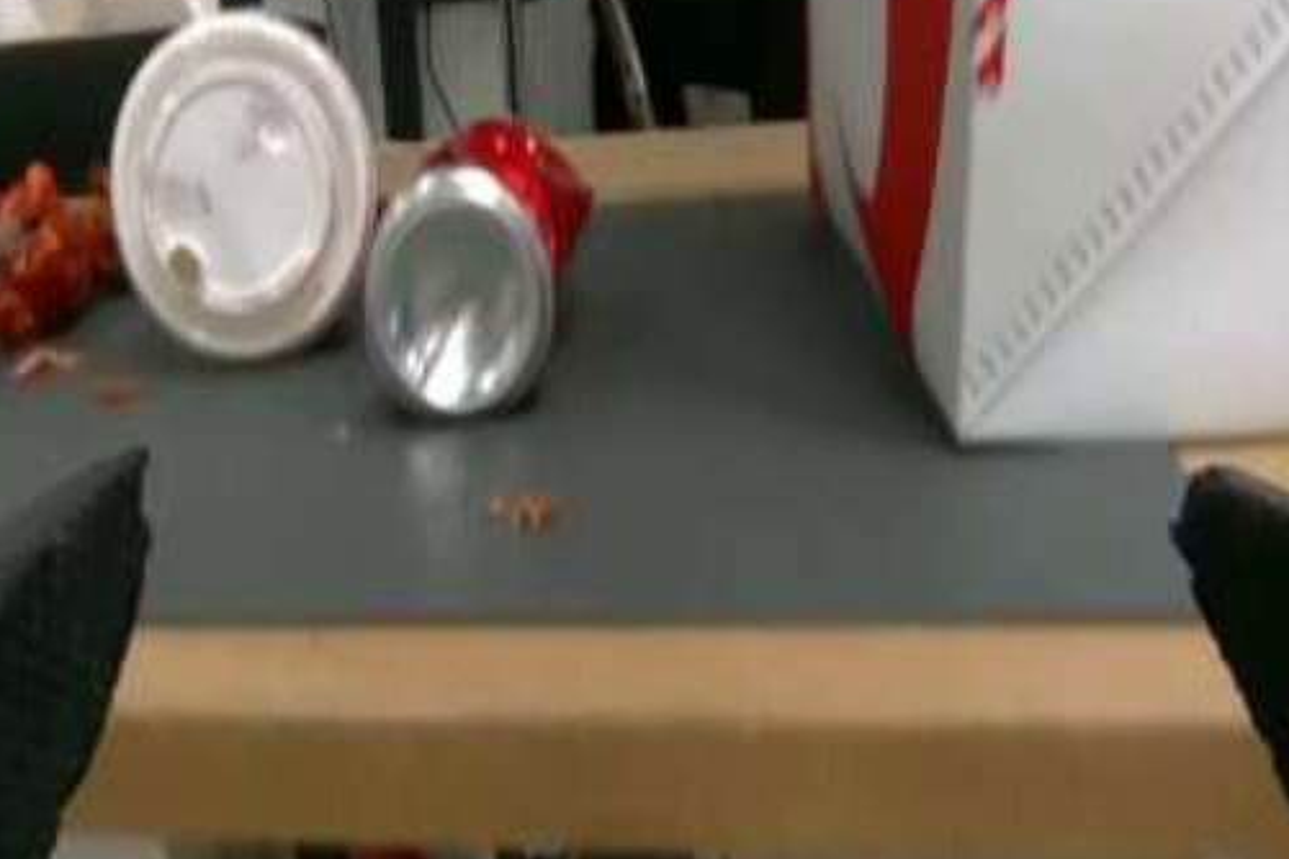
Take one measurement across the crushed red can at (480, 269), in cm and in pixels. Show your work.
Real size: about 5.3 cm
Edges: (373, 238), (556, 291)
Size in pixels = sqrt((556 - 373)^2 + (291 - 238)^2) = 191 px
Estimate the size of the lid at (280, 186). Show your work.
Real size: about 8.9 cm
Edges: (111, 186), (374, 186)
Size in pixels = 374 - 111 = 263 px
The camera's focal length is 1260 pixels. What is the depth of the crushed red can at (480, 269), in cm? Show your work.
Depth = focal length * real size / size in pixels = 1260 * 5.3 / 191 = 35.0 cm
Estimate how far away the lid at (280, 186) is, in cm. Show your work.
Depth = focal length * real size / size in pixels = 1260 * 8.9 / 263 = 42.6 cm
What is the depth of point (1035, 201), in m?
0.300
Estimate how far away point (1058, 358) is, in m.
0.307
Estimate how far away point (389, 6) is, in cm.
152.7
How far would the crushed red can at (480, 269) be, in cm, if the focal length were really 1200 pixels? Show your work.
Depth = focal length * real size / size in pixels = 1200 * 5.3 / 191 = 33.3 cm
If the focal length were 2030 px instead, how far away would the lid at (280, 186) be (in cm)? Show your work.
Depth = focal length * real size / size in pixels = 2030 * 8.9 / 263 = 68.7 cm
